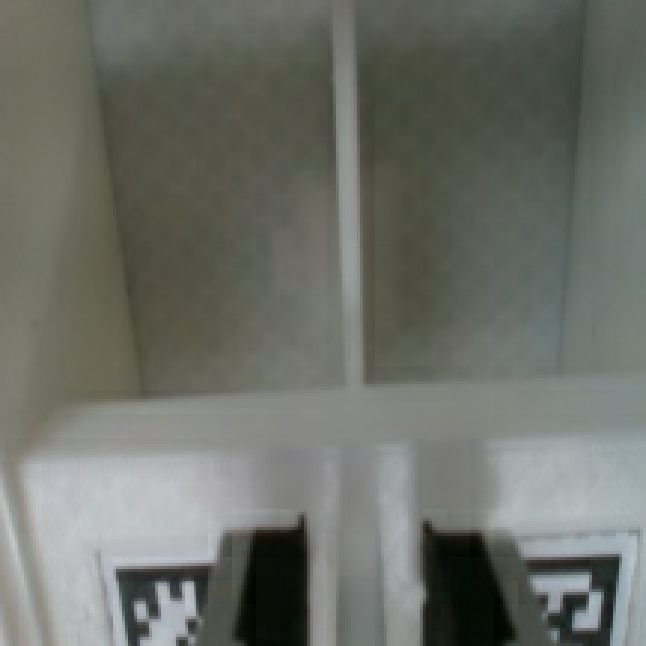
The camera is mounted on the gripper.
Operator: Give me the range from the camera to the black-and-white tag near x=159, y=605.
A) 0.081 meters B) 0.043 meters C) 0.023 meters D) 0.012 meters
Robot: A
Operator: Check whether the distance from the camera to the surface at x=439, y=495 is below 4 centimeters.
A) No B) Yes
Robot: A
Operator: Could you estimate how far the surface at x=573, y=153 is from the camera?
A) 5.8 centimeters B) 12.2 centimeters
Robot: B
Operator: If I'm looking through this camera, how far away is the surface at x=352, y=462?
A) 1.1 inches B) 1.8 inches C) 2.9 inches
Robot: C
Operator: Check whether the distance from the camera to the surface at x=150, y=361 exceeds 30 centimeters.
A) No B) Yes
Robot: A
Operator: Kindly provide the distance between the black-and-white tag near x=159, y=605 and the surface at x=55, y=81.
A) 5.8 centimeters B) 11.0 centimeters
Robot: A
